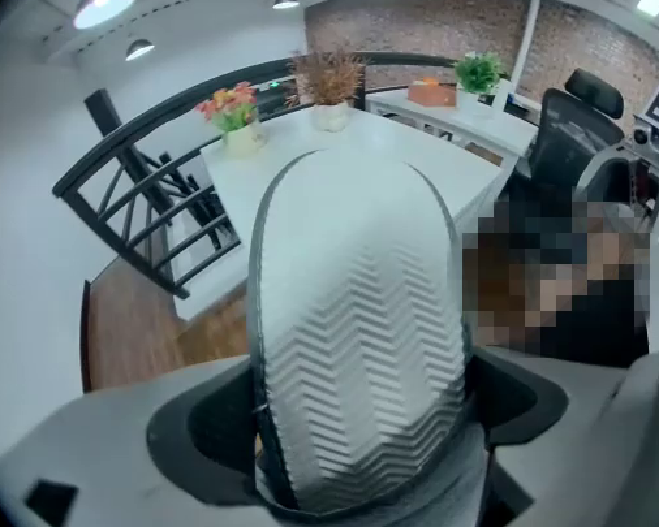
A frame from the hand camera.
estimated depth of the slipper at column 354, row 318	0.07 m.
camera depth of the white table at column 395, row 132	0.47 m.
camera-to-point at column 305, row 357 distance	0.07 m.
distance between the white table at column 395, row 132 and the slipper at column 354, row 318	0.59 m.
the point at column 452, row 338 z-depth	0.07 m.
